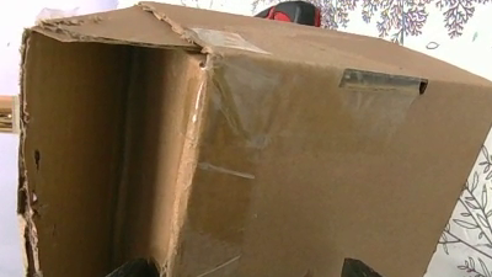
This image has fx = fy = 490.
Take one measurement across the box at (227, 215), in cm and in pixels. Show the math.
Actual span ≈ 13.4 cm
Edge pixels: (20, 183), (434, 247)
Span in pixels = √((434 - 20)² + (247 - 183)²) = 419 px
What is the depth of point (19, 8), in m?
0.605
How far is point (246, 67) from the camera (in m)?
0.105
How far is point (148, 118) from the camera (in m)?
0.138
